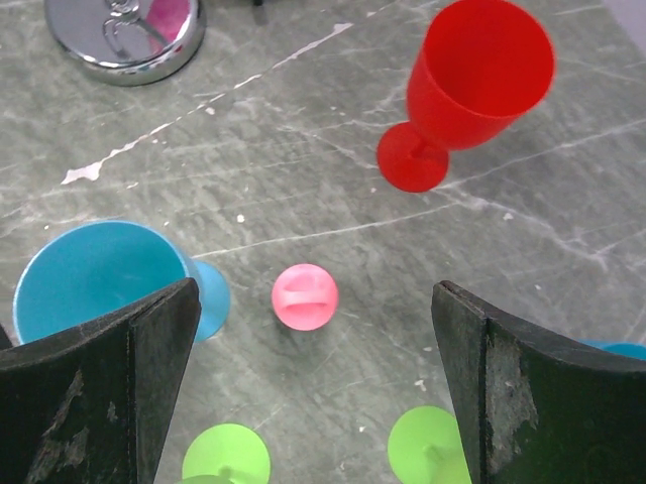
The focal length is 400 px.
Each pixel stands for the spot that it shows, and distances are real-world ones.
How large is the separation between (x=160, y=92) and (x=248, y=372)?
28.1 centimetres

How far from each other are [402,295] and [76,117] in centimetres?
35.4

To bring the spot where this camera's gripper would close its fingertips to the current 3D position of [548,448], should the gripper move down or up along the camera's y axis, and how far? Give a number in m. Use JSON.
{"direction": "down", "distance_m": 0.023}

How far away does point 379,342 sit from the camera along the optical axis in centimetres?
37.0

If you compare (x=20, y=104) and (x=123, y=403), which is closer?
(x=123, y=403)

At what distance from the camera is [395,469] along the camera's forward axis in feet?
1.158

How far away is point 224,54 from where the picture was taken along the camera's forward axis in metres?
0.398

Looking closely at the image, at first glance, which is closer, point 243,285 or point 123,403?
point 123,403

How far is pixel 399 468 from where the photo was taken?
353mm

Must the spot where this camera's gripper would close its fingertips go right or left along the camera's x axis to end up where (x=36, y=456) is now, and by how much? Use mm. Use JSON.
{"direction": "left", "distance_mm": 47}

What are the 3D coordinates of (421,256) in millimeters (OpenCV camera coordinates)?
(88, 17, 387)

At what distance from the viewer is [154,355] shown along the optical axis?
0.109 m

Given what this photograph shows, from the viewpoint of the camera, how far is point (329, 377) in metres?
0.361

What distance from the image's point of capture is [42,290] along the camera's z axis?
0.671 feet

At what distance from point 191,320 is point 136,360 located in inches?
1.58

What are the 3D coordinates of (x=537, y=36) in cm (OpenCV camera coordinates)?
(13.1, -12.9, 24.9)

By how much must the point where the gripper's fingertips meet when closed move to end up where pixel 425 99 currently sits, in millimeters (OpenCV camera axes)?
(64, -106, 104)

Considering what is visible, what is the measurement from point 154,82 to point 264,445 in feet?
1.171

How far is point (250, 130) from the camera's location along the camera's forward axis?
1.276ft

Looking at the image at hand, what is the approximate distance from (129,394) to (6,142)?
15.34 inches

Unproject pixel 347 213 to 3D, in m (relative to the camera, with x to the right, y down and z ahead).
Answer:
(0.017, -0.025, 0.386)

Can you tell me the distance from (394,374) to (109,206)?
306 mm

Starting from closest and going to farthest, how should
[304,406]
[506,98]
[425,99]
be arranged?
[425,99] < [506,98] < [304,406]

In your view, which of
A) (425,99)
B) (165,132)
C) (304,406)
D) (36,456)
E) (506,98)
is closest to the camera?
(36,456)

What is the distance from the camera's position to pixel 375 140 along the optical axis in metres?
0.400

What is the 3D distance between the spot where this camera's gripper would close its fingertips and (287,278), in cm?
10.0

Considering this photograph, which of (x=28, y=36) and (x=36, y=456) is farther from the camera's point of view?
(x=28, y=36)
